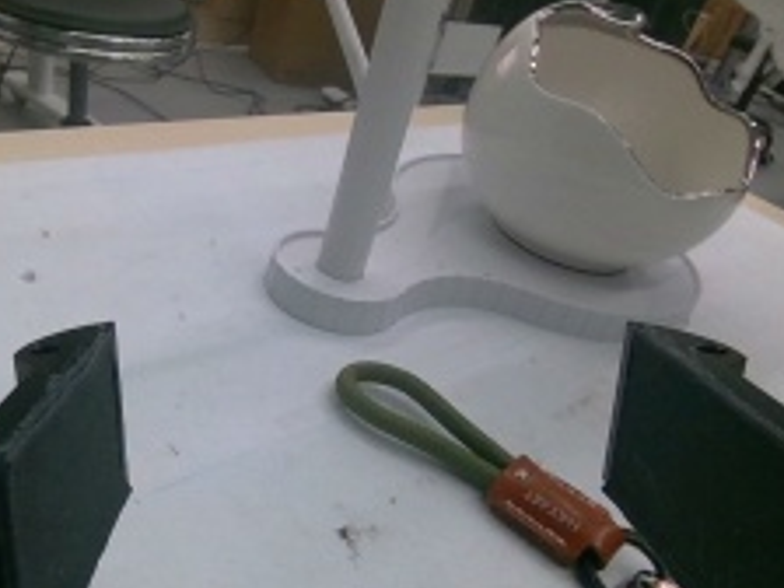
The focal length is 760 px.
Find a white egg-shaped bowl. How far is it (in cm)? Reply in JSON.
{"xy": [614, 159], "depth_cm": 31.1}
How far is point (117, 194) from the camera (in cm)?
35.5
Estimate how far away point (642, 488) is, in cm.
10.2
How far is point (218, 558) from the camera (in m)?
0.204
